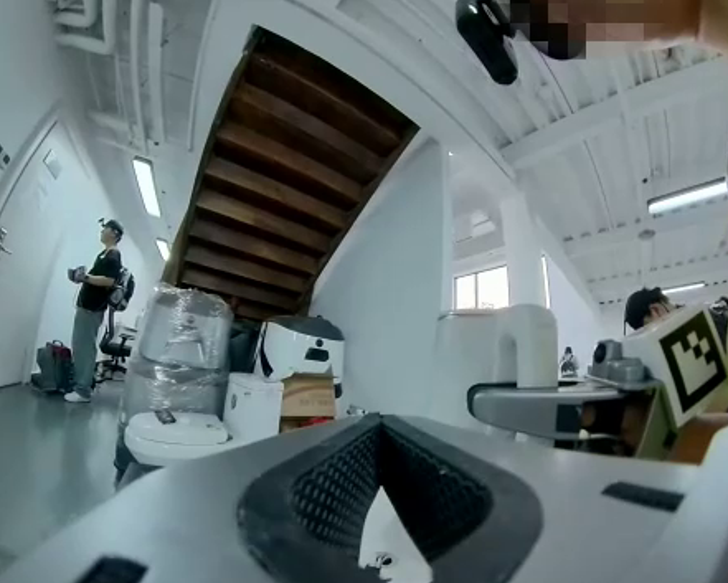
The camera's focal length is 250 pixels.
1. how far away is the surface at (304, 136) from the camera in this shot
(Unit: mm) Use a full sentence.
In camera coordinates, the surface at (304, 136) has a depth of 1599 millimeters.
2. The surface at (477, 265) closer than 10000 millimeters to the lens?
yep
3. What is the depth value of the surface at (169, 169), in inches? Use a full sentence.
From the lens, the surface at (169, 169) is about 87.1 inches away.
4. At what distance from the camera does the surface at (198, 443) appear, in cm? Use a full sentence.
The camera is separated from the surface at (198, 443) by 85.0 centimeters.
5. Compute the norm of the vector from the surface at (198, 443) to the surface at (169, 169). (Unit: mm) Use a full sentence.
A string stretched from the surface at (198, 443) to the surface at (169, 169) would measure 2784 millimeters.
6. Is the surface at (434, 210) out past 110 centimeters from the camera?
yep
